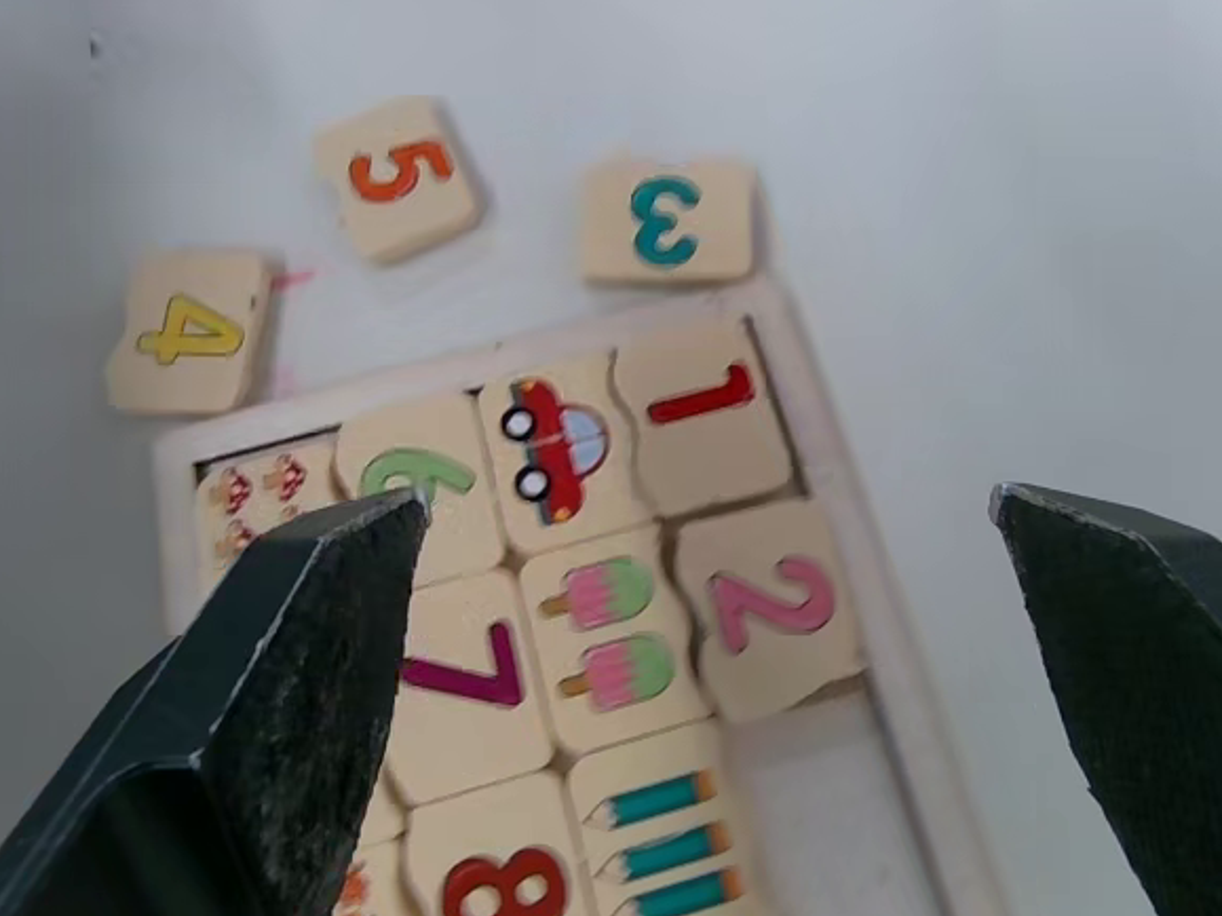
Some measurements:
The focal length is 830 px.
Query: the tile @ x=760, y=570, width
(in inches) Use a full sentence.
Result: The tile @ x=760, y=570 has a width of 1.0 in.
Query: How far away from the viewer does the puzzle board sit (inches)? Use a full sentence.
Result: In camera coordinates, the puzzle board has a depth of 5.7 in.
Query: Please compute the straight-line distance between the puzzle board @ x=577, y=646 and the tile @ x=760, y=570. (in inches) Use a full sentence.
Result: The tile @ x=760, y=570 lies at a distance from the puzzle board @ x=577, y=646 of about 1.4 in.
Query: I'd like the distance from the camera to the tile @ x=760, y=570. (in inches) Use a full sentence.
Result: From the viewpoint of this photo, the tile @ x=760, y=570 is 5.8 in away.
